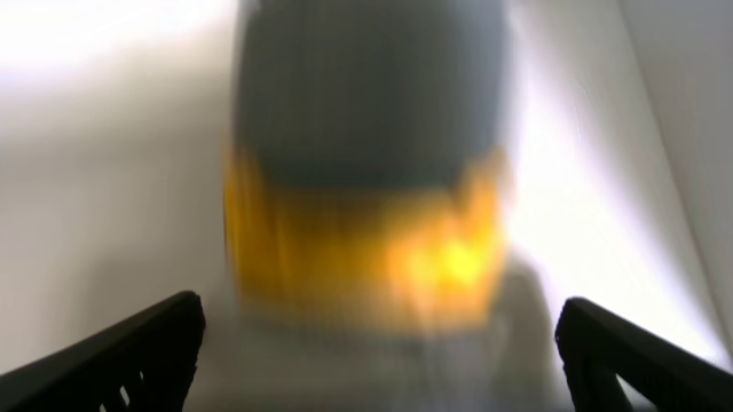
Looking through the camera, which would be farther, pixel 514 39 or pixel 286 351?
pixel 514 39

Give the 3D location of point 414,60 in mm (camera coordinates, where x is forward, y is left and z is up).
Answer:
(130, -20, 52)

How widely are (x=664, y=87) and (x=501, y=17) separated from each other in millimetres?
60

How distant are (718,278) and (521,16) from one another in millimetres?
107

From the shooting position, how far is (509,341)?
105mm

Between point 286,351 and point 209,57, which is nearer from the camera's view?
point 286,351

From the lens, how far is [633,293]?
11.0 centimetres

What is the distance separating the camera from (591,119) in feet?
0.413

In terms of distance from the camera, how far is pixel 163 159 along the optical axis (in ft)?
0.376

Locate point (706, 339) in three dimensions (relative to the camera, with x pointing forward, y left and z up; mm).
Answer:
(108, -102, -39)

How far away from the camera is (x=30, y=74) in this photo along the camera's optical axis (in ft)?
0.399

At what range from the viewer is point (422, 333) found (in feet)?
0.343

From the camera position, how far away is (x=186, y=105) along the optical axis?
4.74 inches

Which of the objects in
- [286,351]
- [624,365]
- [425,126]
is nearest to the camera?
[624,365]

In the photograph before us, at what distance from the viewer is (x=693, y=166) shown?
4.51 inches

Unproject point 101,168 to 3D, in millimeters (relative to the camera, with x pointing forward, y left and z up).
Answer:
(113, 79, 12)

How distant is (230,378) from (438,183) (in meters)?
0.081

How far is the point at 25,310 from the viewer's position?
100 mm

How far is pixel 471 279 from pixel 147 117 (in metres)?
0.110

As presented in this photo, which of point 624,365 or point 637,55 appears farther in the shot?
point 637,55

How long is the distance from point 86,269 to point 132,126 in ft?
0.150

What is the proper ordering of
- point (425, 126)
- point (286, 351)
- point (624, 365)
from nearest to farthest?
point (624, 365), point (286, 351), point (425, 126)

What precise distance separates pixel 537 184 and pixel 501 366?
5.7 cm
